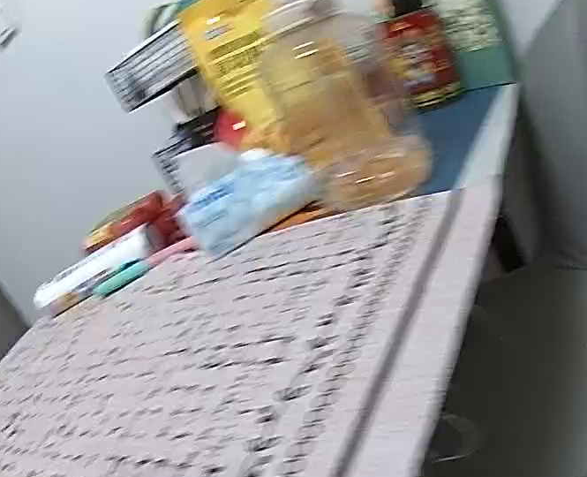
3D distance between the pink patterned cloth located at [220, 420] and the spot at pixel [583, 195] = 65.6 cm
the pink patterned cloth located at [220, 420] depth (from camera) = 31.7 cm
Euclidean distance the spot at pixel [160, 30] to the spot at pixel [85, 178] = 62.2 cm
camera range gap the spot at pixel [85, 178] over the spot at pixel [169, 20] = 48.1 cm
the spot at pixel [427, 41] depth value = 73.8 cm
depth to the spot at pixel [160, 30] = 90.3 cm
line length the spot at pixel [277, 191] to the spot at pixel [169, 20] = 53.4 cm
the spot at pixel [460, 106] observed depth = 73.9 cm
